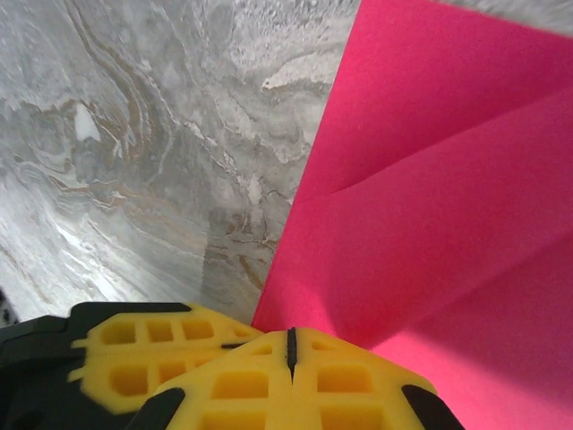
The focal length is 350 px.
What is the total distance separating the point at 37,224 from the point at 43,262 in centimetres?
2.9

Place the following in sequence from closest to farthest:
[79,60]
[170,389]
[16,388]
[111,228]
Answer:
[170,389]
[16,388]
[79,60]
[111,228]

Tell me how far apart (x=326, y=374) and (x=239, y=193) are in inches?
2.69

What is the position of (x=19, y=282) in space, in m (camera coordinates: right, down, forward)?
(-0.224, 0.056, 0.288)

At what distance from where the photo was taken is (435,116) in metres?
0.079

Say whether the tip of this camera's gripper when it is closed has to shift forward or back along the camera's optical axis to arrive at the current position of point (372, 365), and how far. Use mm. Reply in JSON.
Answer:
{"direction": "back", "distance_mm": 23}

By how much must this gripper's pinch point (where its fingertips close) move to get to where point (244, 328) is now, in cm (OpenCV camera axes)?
(-1.7, 0.5, 3.3)

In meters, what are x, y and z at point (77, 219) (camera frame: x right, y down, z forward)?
(-0.119, 0.002, 0.197)

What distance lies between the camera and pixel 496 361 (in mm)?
85

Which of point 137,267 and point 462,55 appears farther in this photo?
point 137,267

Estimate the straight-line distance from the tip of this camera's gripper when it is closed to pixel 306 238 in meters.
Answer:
0.033

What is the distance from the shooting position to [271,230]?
117mm

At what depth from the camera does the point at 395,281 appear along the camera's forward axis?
0.095 meters

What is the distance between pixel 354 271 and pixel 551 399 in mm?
53

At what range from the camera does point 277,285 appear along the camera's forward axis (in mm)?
121

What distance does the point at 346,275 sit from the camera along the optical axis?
10.4cm

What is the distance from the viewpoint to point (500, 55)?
7.0 cm

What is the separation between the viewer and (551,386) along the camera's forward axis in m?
0.079

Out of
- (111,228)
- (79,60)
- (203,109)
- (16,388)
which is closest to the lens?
(16,388)

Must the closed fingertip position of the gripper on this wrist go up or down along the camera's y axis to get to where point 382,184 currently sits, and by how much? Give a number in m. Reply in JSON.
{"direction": "up", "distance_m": 0.043}

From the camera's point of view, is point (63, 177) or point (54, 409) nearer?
point (54, 409)

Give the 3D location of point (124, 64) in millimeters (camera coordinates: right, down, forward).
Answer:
(-65, -60, 138)

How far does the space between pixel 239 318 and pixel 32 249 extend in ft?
0.657

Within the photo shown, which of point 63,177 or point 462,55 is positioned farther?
point 63,177

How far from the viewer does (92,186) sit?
17.7 centimetres

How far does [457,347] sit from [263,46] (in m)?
0.098

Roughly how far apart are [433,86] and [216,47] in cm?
6.8
